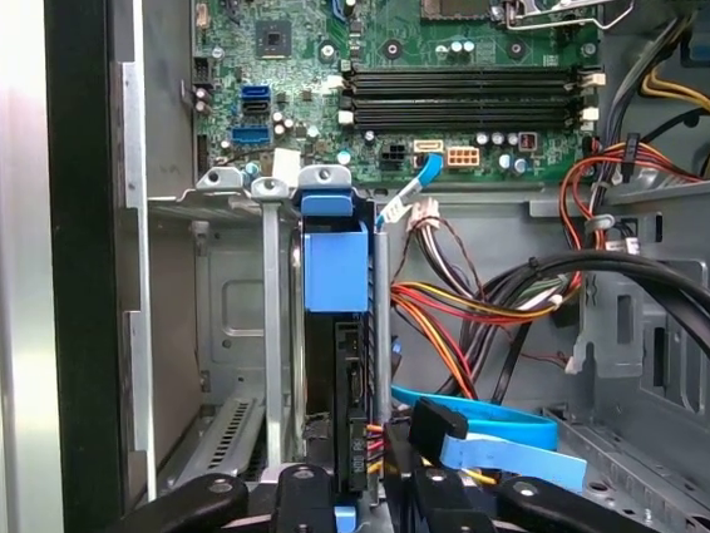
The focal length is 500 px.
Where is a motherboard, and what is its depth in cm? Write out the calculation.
Position in the image: (364, 62)
Endpoints: (193, 70), (590, 70)
Size in pixels = 590 - 193 = 397 px
True size ≈ 23.7 cm
Distance = focal length * true size / size in pixels = 500 * 23.7 / 397 = 29.8 cm
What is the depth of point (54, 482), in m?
0.333
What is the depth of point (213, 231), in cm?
32.2
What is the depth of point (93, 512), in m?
0.152
